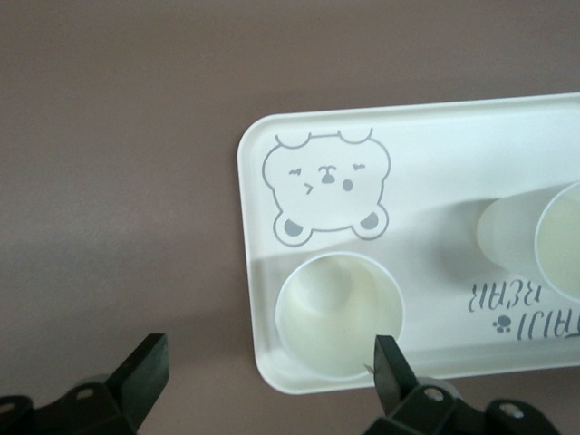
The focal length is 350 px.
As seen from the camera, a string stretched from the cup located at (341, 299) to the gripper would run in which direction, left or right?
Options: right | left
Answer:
left
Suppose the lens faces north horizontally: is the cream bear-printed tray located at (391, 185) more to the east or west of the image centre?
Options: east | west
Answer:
east
